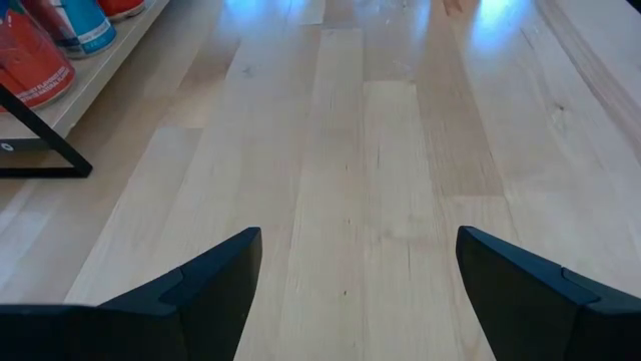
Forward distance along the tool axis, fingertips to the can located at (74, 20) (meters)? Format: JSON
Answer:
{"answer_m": 0.202}
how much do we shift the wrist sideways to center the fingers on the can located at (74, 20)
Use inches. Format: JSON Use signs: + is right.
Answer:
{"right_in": -8.6}
